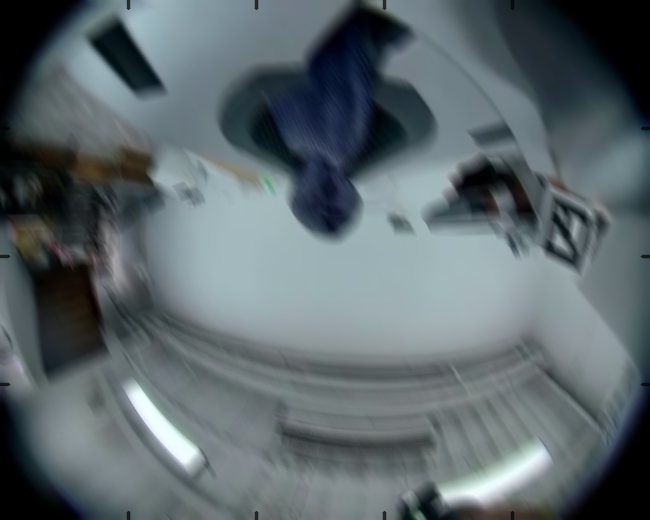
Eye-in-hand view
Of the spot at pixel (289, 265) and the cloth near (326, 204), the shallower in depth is the cloth near (326, 204).
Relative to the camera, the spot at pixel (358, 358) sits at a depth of 4.7 ft.
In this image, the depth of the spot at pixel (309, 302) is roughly 4.8 ft.
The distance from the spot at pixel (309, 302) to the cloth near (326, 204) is 4.8 ft.
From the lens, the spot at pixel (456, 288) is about 3.9 ft away.
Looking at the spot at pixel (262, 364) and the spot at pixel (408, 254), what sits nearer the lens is the spot at pixel (408, 254).
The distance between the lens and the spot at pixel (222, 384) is 4.4 ft.
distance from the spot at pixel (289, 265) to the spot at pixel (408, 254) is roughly 3.6 ft
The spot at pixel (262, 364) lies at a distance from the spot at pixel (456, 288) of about 7.4 ft.
